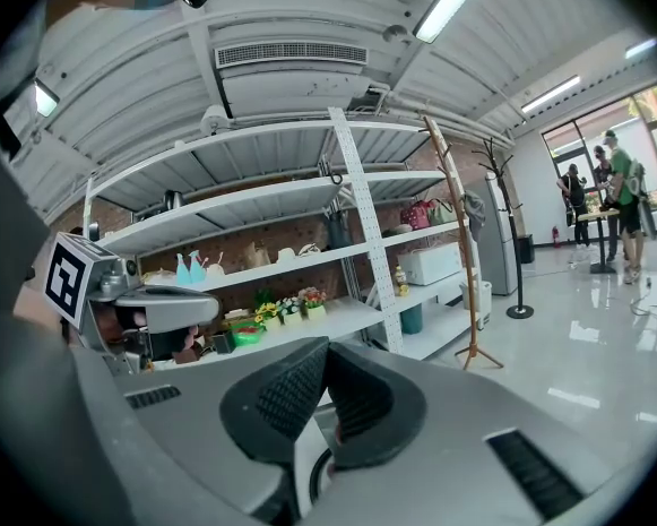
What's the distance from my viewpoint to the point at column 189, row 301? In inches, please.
5.5
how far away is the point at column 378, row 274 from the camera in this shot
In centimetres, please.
96.1
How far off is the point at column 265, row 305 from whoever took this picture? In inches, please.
43.3
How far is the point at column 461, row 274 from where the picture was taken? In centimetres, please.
117.4
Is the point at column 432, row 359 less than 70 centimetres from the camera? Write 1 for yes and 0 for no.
0
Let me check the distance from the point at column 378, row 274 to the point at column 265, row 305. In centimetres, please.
76.1
